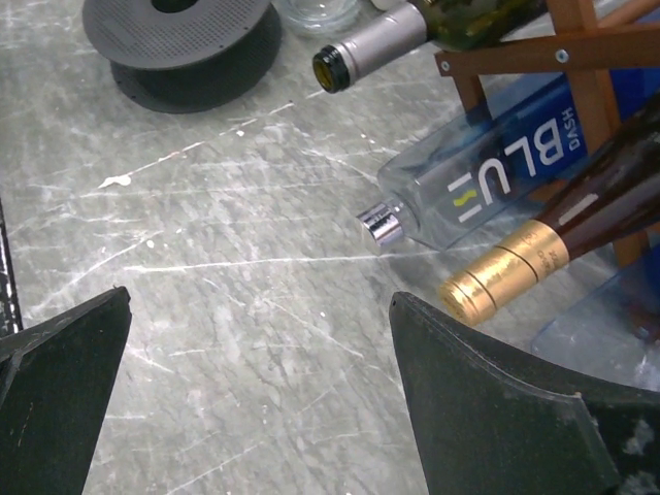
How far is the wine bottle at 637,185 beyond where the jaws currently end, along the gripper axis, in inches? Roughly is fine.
Approx. 3 in
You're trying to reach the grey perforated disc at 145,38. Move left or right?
Left
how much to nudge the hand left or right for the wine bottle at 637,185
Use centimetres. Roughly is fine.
Right 19 cm
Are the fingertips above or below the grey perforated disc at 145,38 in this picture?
Below
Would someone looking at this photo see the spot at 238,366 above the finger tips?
No
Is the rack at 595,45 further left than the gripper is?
No
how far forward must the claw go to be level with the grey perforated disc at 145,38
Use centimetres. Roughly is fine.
Approx. 35 cm
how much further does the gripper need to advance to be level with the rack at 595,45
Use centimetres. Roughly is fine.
Approx. 15 cm
